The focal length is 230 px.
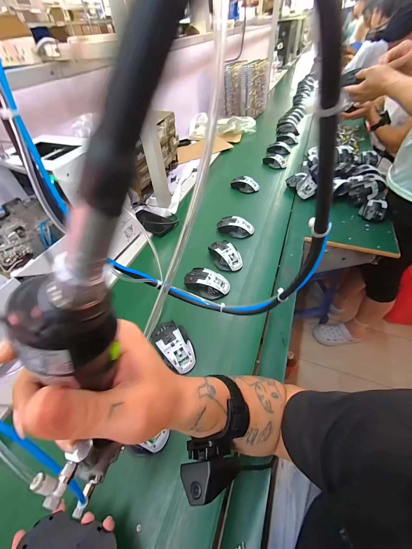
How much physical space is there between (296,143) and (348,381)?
1.264m

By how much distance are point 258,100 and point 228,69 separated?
259 millimetres

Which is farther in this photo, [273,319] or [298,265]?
[298,265]

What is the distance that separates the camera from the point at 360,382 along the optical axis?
3.786 feet

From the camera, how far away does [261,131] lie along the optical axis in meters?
1.511

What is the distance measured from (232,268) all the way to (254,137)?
1.085 m

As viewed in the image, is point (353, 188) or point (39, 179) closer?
point (39, 179)

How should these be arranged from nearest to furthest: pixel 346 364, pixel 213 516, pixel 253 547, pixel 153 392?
pixel 153 392 → pixel 253 547 → pixel 213 516 → pixel 346 364

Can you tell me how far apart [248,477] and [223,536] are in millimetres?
72

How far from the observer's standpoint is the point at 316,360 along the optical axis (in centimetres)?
121.2

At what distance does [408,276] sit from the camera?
1167mm

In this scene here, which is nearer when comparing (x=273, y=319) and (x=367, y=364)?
(x=273, y=319)

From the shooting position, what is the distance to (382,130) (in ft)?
3.675

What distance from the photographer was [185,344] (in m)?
0.453

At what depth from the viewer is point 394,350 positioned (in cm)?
125.7

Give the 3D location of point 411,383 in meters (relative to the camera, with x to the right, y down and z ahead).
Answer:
(1.157, 0.612, 1.268)

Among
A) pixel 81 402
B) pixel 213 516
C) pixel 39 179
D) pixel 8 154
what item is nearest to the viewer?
pixel 81 402

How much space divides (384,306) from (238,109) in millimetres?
1476

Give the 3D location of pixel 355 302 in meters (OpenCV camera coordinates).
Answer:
(0.815, 0.154, 1.227)

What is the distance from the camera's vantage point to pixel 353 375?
116.7 cm

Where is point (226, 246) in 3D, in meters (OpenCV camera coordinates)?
(0.057, -0.080, 0.635)

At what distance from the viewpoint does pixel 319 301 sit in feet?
4.390

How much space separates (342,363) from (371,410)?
123.6 centimetres
